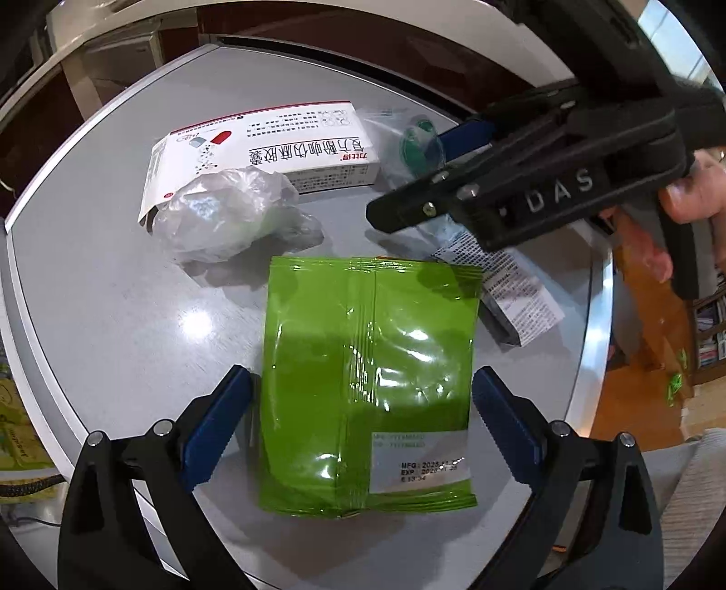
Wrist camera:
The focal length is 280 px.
In this image, the depth of the green snack packet @ [368, 386] is roughly 9cm.
Judging by eye, pixel [220, 468] is 9cm from the camera.
Comparing pixel [241, 450] with pixel [296, 81], the object at greater depth is pixel [296, 81].
